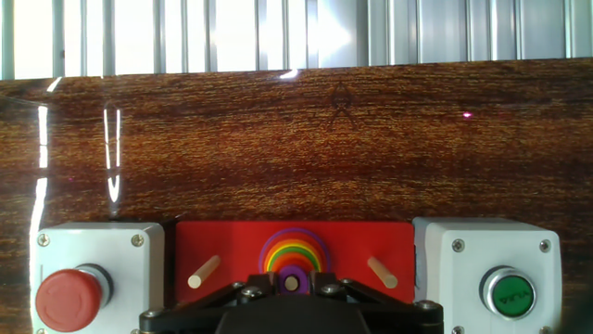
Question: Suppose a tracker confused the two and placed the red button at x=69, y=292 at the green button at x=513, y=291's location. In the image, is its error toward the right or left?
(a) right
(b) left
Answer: (a)

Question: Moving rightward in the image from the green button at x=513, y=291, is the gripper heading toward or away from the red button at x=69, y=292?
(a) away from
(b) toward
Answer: (a)

